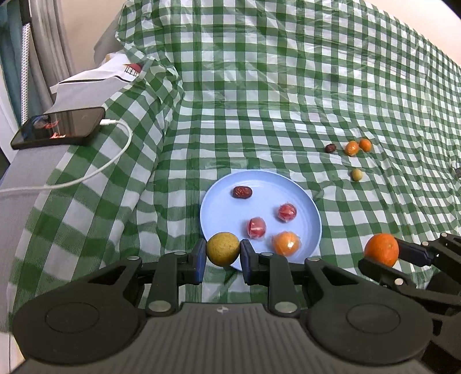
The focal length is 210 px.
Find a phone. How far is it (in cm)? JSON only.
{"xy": [59, 127], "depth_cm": 22.4}
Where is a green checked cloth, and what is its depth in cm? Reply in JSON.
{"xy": [259, 86], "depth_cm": 53.9}
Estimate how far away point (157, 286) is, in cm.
7.1
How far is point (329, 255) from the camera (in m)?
0.31
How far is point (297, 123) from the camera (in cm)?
52.9
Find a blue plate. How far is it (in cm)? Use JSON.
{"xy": [219, 198], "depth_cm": 36.0}
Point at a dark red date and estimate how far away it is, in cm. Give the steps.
Location: (243, 192)
Edges: (231, 192), (252, 192)
Span in pixels = 252 - 231 = 21 px
Real span ≈ 3.5 cm
Depth = focal length · real span / span in pixels = 210 · 3.5 / 21 = 35.0 cm
